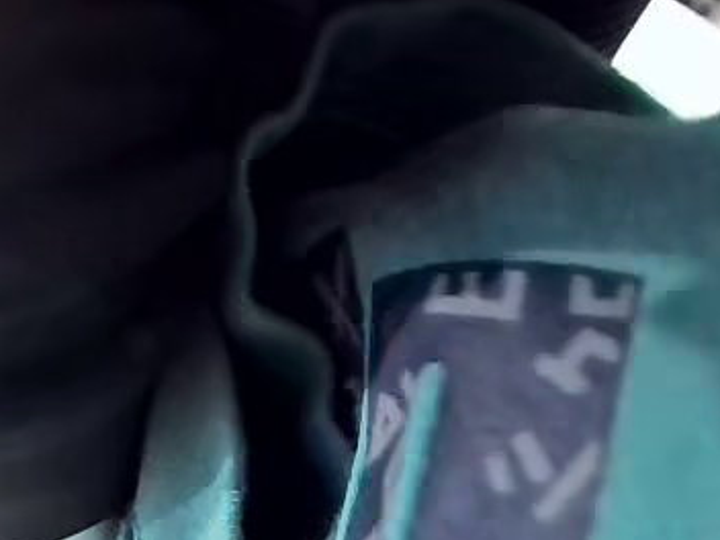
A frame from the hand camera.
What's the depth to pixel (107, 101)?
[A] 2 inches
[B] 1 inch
A

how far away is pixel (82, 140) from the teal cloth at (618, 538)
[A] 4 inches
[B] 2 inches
B

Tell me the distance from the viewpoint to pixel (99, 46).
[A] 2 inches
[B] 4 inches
A

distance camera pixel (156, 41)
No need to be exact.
2 inches

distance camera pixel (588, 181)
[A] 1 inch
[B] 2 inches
B

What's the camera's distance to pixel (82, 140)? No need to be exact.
2 inches

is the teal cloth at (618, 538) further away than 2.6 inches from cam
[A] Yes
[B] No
B

